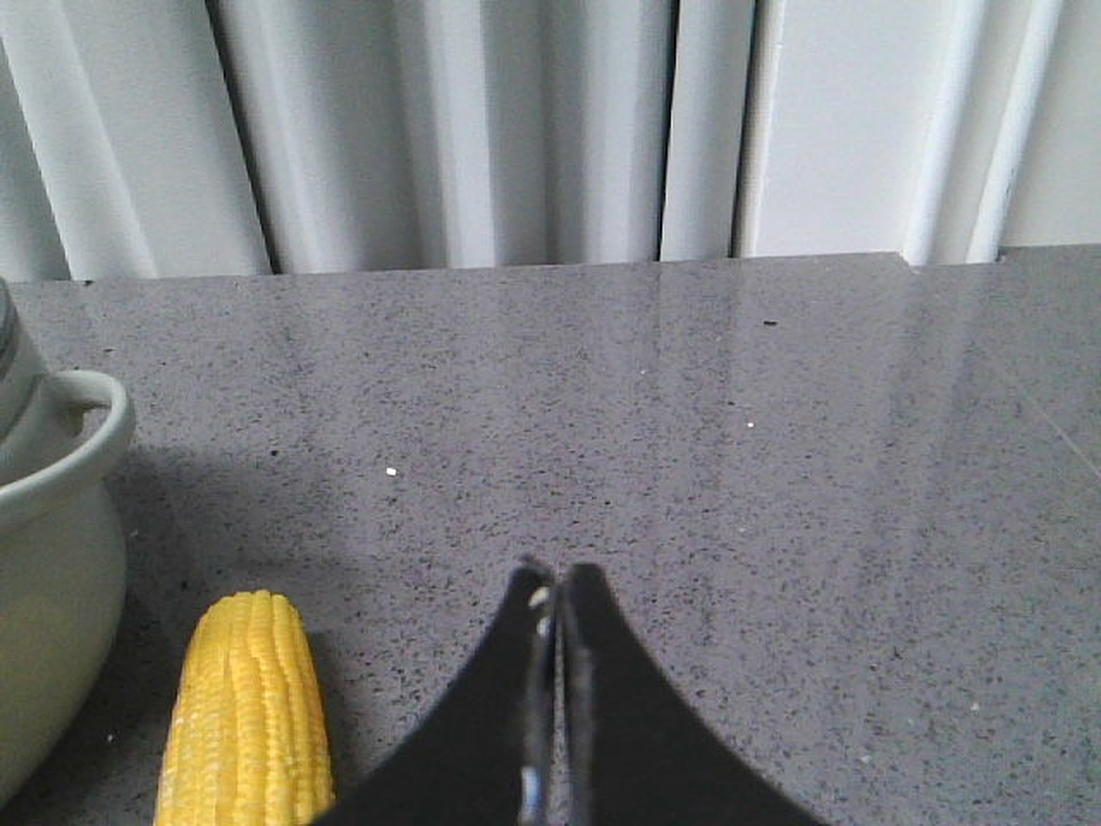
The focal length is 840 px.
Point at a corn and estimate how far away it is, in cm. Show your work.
Location: (246, 756)
Edge pixels: (176, 708), (320, 708)
Span in the image = 320 - 176 = 144 px
True span ≈ 4.4 cm
Depth = focal length × true span / span in the image = 840 × 4.4 / 144 = 25.7 cm
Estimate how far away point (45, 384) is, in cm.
27.8
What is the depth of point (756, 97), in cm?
59.6
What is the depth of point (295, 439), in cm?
45.6
